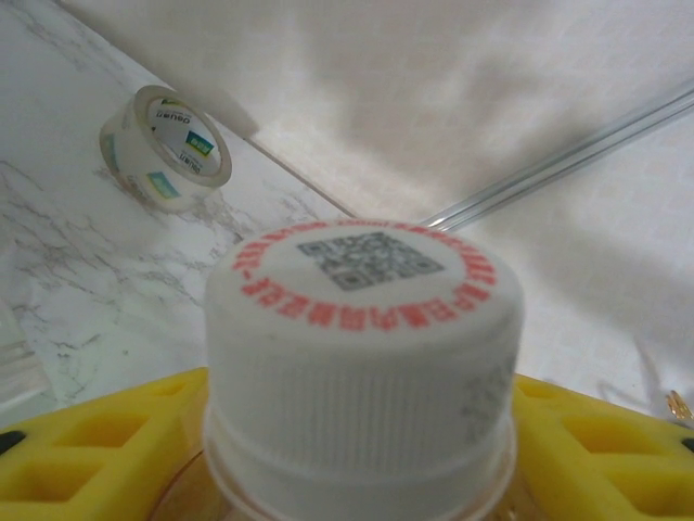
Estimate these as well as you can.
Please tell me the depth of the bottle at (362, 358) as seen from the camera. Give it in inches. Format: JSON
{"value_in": 2}
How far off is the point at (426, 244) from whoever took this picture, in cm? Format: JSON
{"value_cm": 8}
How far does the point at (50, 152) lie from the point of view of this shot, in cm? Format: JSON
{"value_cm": 31}
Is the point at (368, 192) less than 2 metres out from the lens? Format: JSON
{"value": true}
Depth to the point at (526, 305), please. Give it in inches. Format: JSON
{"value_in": 27}
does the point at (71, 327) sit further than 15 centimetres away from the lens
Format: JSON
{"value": true}
